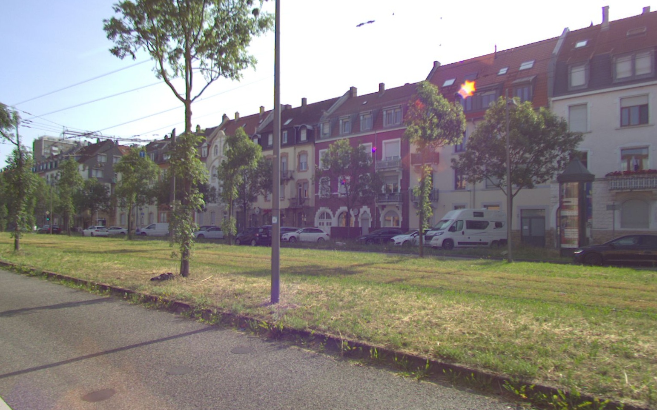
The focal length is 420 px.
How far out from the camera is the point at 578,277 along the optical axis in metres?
11.0

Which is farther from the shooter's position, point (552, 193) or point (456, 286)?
point (552, 193)

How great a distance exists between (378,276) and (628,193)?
27.9 metres

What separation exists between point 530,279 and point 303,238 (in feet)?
85.1

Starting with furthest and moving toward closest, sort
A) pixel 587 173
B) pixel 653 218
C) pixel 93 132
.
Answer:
1. pixel 653 218
2. pixel 93 132
3. pixel 587 173

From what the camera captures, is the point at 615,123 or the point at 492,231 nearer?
the point at 492,231

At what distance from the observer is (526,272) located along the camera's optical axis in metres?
12.1

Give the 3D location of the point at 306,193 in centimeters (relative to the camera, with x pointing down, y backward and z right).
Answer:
(-134, -5277, -276)

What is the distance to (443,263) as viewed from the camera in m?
15.1

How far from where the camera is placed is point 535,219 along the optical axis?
34618mm

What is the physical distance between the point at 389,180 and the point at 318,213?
970 cm

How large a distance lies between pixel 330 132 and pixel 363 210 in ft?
31.9

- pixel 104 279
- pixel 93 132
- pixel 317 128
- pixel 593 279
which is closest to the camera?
pixel 104 279

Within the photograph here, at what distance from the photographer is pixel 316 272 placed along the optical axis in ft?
38.1

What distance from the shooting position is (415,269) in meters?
12.7

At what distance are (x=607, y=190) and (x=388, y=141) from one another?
61.2 feet

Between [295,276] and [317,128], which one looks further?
[317,128]

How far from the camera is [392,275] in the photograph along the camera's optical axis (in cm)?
1102

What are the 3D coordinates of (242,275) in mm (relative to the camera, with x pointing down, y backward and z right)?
(1599, -9708, -1981)

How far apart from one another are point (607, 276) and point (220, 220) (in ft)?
173

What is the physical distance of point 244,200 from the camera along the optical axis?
43.1 metres

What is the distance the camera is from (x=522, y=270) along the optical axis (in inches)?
528

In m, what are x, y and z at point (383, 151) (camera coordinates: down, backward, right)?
(-5.23, -43.22, 5.49)
